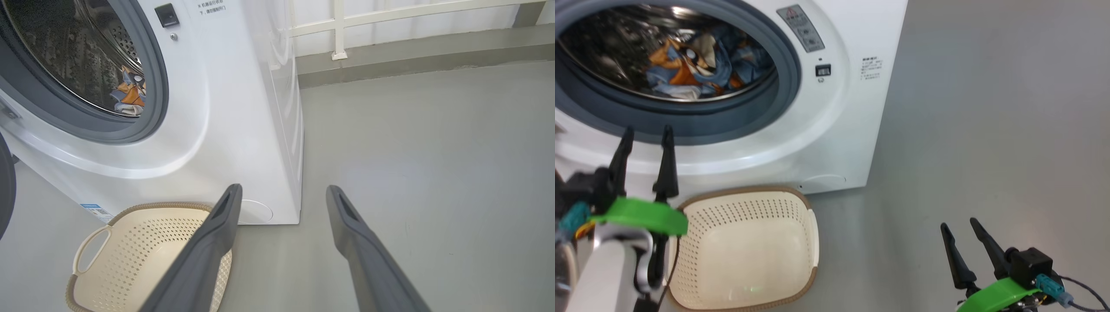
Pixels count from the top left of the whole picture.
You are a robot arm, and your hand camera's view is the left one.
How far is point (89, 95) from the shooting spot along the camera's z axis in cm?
43.9

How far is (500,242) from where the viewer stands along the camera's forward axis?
0.391 metres

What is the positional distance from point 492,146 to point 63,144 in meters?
1.021

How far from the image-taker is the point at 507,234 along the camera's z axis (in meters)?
0.398

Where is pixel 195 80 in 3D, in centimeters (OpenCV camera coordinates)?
(-11.1, -10.1, 28.8)

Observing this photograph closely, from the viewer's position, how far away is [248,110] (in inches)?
11.55

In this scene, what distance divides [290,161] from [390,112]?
1.864 ft

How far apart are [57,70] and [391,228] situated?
76.4 cm

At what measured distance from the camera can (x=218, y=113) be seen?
0.301 m

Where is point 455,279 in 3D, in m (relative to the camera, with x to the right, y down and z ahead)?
(0.317, 0.222, 0.367)

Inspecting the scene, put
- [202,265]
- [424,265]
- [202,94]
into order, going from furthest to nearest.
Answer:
[424,265], [202,94], [202,265]

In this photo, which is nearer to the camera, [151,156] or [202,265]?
[202,265]

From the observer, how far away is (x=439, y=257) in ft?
1.309

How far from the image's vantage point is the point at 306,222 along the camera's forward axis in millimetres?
511

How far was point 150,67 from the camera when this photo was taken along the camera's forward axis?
0.915 feet

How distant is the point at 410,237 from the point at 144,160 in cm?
56.2

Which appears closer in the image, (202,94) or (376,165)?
(202,94)

